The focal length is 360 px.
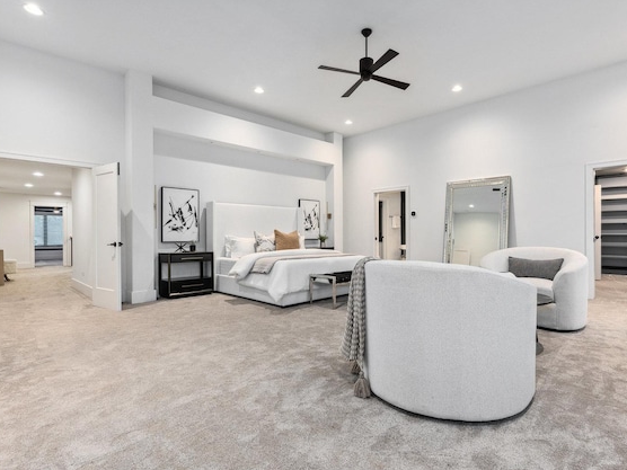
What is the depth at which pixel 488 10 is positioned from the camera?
3.52m

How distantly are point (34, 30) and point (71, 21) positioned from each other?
0.58 meters

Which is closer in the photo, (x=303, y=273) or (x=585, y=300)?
(x=585, y=300)

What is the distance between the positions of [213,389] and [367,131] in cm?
659

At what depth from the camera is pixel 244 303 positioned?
488cm

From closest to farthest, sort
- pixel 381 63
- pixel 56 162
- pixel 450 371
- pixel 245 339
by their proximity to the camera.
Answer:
pixel 450 371 < pixel 245 339 < pixel 381 63 < pixel 56 162

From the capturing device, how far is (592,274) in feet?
16.0

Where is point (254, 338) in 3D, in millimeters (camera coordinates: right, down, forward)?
(-533, 943, 3278)

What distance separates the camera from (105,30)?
406 cm

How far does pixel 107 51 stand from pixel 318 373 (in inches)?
181

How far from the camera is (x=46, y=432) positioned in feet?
5.86

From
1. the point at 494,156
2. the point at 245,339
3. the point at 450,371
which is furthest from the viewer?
the point at 494,156

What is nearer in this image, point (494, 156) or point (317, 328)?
point (317, 328)

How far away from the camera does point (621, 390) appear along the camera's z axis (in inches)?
82.3

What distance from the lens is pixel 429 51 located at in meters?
4.36

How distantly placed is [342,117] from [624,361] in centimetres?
567

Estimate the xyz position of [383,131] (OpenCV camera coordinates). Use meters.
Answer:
(1.48, -2.17, 7.46)

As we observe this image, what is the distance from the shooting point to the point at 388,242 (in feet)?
32.7

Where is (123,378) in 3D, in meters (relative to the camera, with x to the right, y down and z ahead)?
(-1.26, 0.95, 2.43)

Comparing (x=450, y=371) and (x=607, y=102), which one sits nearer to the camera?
(x=450, y=371)

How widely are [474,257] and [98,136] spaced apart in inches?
239

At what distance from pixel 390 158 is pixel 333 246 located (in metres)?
2.23

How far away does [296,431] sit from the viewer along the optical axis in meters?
1.75
